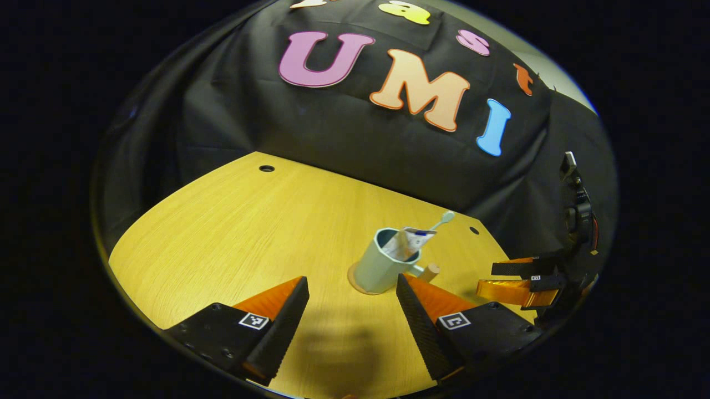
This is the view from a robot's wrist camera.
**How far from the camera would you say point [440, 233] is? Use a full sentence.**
The camera is separated from point [440, 233] by 52.7 cm.

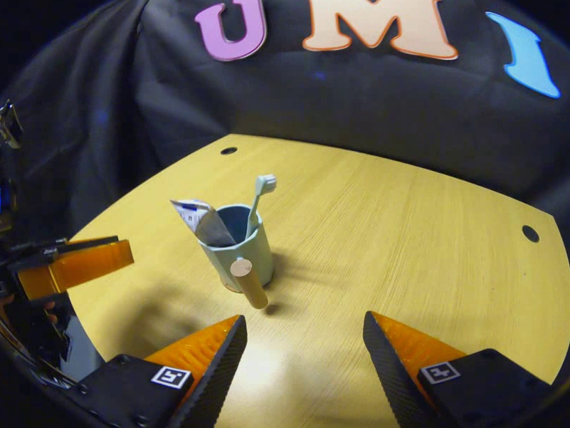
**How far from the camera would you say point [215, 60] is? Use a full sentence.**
The camera is separated from point [215, 60] by 50.9 cm.

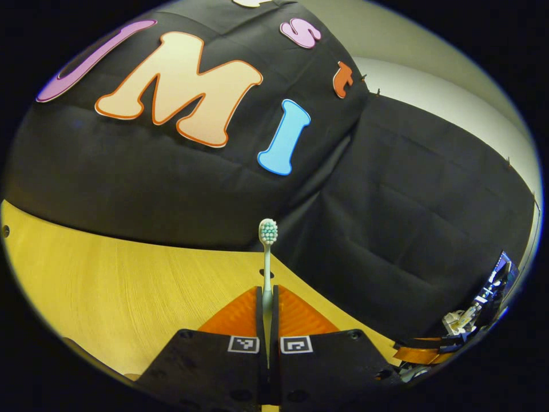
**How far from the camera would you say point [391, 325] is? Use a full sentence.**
The camera is separated from point [391, 325] by 57.6 cm.

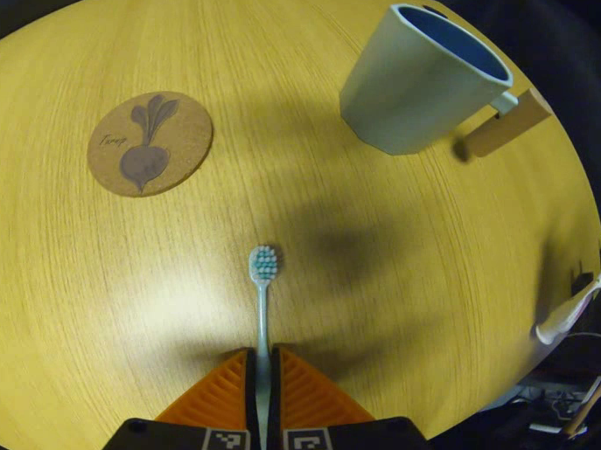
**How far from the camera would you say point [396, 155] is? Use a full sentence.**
The camera is separated from point [396, 155] by 18.0 cm.

